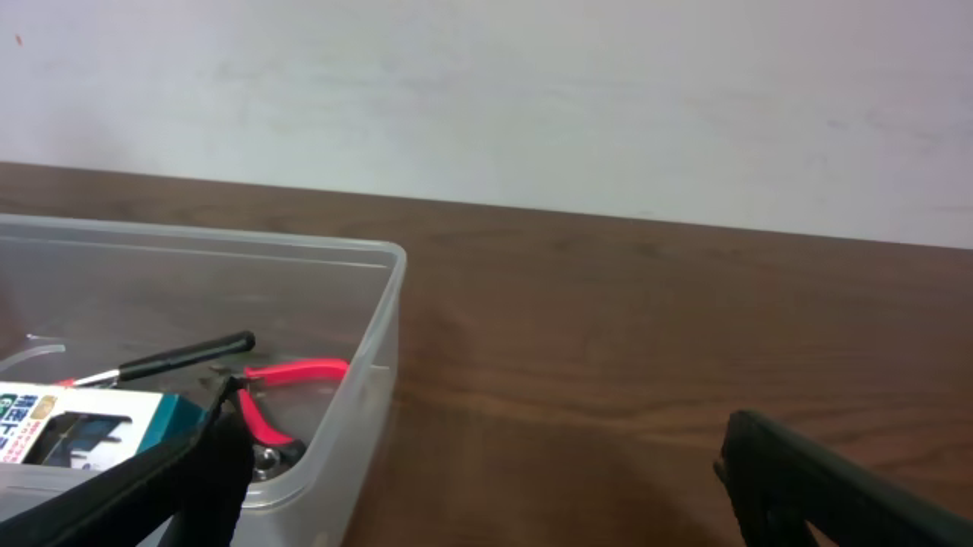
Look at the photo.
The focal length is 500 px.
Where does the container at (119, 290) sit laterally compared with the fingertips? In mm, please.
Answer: left: 263 mm
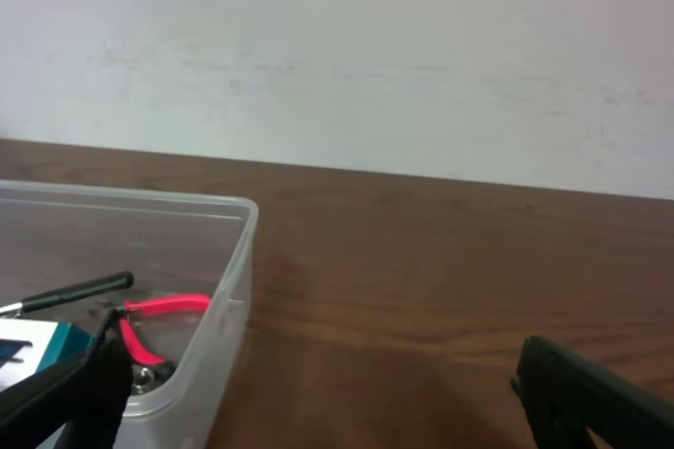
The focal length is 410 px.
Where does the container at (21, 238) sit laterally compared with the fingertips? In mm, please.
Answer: left: 264 mm
